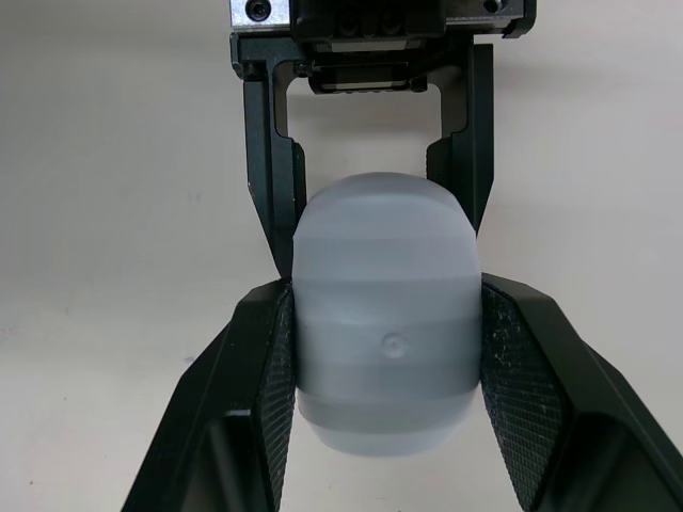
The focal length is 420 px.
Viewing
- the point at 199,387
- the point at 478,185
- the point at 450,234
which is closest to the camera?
the point at 199,387

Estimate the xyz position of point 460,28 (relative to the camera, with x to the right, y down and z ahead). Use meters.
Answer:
(0.031, -0.061, 0.111)

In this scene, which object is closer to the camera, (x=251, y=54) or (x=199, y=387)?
(x=199, y=387)

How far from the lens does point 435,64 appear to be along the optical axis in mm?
123

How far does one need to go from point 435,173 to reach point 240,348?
0.092m

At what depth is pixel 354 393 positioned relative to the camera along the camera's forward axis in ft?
0.273

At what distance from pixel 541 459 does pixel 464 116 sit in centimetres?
8.9

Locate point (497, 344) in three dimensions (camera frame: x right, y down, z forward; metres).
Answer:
(0.030, 0.017, 0.080)

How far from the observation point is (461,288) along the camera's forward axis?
84 millimetres

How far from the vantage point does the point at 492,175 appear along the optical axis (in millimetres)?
119

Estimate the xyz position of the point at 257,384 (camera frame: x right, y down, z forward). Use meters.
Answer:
(-0.013, 0.019, 0.061)

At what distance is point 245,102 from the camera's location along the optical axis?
4.90 inches

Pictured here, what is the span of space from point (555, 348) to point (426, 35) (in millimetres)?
80

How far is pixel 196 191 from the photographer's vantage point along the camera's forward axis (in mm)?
181

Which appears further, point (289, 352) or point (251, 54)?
point (251, 54)

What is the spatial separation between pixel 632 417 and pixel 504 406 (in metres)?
0.023

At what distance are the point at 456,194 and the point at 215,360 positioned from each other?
0.084 metres

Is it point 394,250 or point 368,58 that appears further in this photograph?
point 368,58

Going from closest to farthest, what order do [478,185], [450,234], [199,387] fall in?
[199,387] < [450,234] < [478,185]

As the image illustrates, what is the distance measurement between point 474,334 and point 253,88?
0.306ft

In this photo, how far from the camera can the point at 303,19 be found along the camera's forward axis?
0.339ft

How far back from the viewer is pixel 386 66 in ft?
0.437

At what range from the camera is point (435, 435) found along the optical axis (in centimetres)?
8.6
